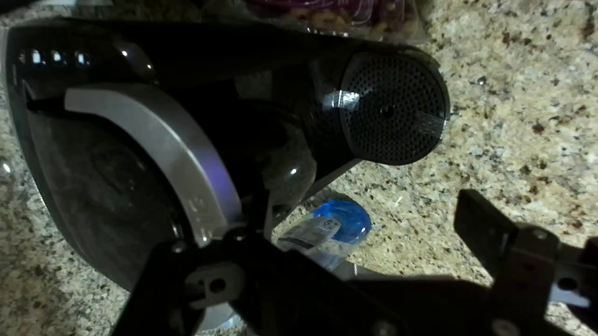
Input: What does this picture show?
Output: It shows a glossy black appliance that looks like a coffee maker on a speckled stone countertop, with your gripper at the bottom of the view.
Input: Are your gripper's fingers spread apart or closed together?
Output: They are spread apart.
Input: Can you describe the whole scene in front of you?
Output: A shiny black machine with a curved silver handle and a round perforated part sits on a speckled beige countertop. Beside it is a clear container with a bright blue top, and part of a see-through package shows at the top edge. The dark fingers of your gripper reach in from the bottom.
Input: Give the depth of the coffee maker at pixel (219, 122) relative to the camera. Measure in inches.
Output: Around 7.8 inches.
